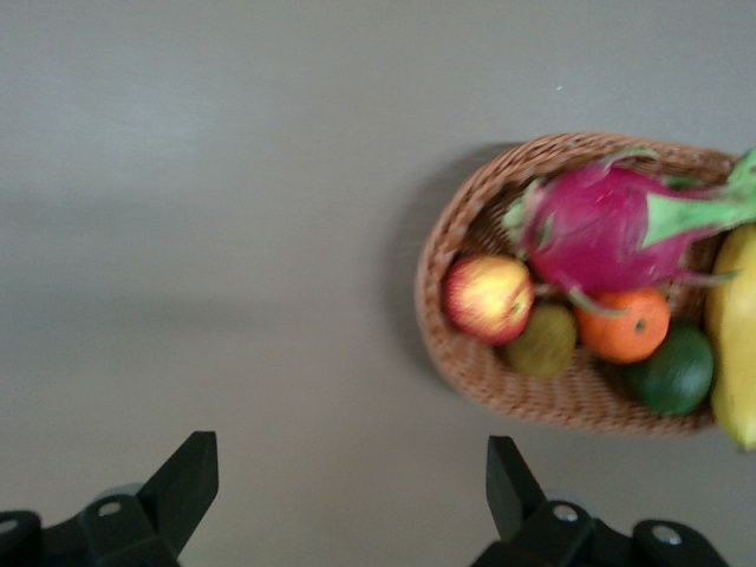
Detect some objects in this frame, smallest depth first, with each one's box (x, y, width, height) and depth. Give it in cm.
pink dragon fruit: [502, 148, 254, 161], 30.7 cm
red yellow apple: [444, 255, 91, 90], 35.5 cm
orange fruit: [575, 288, 96, 76], 36.2 cm
green avocado: [621, 320, 94, 96], 37.0 cm
brown kiwi: [496, 302, 82, 76], 38.1 cm
brown wicker basket: [416, 132, 321, 303], 41.4 cm

